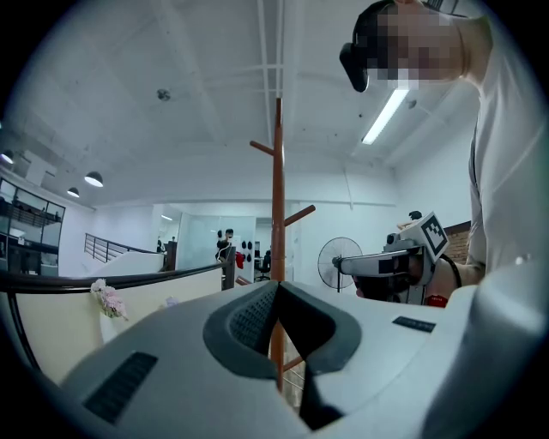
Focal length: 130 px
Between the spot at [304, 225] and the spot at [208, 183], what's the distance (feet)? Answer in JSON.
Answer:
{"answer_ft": 7.0}
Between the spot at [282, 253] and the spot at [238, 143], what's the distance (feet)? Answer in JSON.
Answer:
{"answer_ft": 10.2}
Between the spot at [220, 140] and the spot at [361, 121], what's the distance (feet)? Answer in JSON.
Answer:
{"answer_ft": 9.6}
